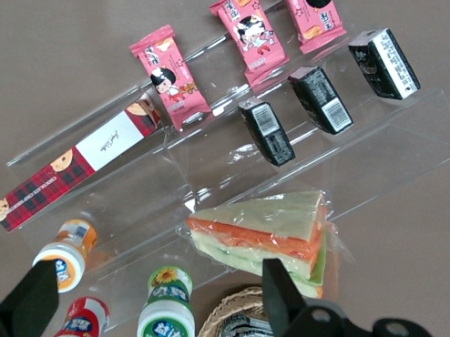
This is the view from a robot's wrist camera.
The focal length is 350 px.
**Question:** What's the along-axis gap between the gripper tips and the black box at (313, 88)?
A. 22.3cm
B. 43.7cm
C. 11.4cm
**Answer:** A.

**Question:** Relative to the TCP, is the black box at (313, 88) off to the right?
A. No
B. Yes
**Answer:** B.

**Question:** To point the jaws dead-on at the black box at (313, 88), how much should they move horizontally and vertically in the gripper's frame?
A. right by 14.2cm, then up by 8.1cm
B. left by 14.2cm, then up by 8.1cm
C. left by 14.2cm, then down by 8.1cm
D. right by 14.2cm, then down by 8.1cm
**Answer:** A.

